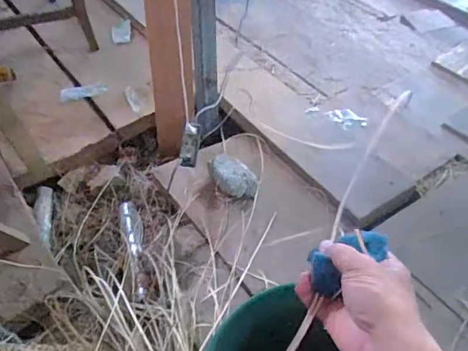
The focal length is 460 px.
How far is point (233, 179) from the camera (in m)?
1.16
